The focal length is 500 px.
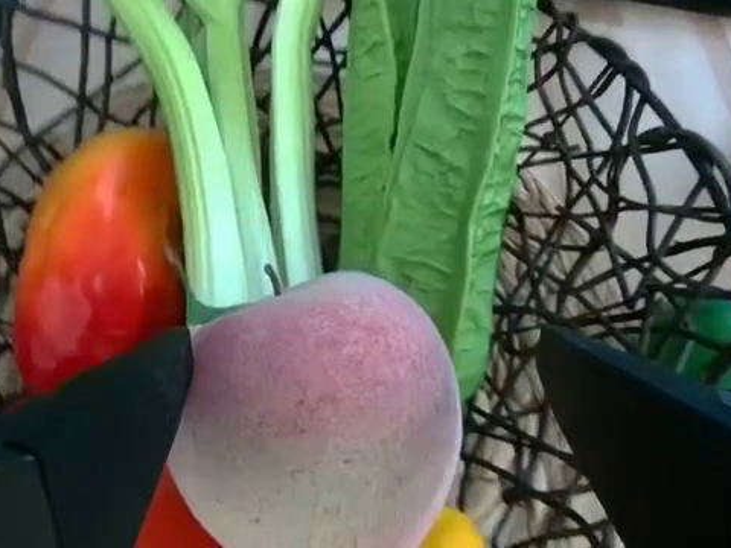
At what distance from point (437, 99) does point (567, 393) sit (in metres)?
0.09

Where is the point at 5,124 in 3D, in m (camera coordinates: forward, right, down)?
(0.260, -0.200, -0.083)

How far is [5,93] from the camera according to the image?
0.880 ft

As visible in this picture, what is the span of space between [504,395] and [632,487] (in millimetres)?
163

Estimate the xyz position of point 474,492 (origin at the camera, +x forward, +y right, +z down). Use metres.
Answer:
(0.220, 0.048, 0.096)

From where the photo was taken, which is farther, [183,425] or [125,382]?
[183,425]

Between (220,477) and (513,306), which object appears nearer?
(220,477)

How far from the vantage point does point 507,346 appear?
251 millimetres

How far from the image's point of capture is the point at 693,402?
2.92 inches

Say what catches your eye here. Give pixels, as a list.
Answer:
- pale leek (233, 151)
- red-orange fruit (98, 259)

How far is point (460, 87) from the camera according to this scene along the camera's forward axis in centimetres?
15.0

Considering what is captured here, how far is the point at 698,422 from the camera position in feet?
0.23

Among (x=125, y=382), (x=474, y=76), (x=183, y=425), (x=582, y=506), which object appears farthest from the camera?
(x=582, y=506)

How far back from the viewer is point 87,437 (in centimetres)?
6.6

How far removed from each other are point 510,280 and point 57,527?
235 mm

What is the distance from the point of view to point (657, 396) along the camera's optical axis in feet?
0.25

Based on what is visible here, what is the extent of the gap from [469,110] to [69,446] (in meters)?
0.13

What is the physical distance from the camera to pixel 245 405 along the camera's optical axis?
0.10 meters
